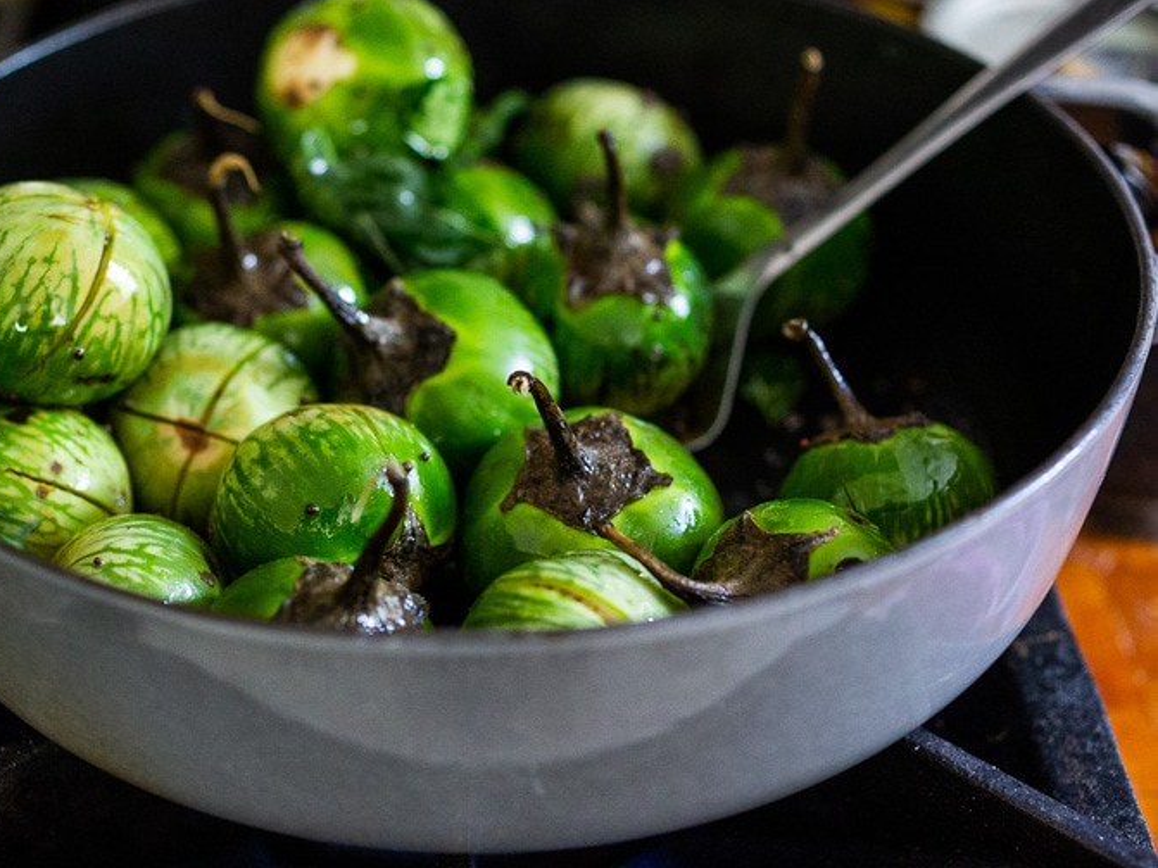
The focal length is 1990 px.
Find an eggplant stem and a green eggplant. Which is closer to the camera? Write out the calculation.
Eggplant stem: at (378, 540), depth ~ 38.1 cm
Green eggplant: at (765, 214), depth ~ 54.0 cm
Compare the depths: 38.1 < 54.0
Answer: eggplant stem
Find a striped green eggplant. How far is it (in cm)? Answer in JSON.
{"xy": [333, 490], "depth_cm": 42.2}
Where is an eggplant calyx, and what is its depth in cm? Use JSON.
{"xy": [613, 245], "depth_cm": 50.0}
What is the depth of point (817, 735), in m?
0.38
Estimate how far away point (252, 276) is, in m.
0.50
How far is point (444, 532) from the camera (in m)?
0.44
